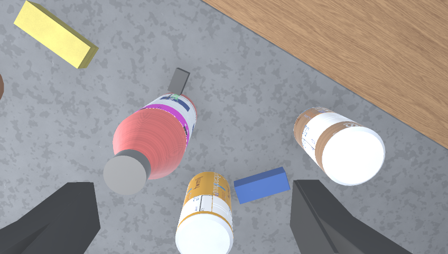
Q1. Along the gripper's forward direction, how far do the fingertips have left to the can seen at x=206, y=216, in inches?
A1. 6.4 in

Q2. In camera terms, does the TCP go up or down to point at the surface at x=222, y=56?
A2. up

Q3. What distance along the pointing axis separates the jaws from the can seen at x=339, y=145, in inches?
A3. 6.4 in

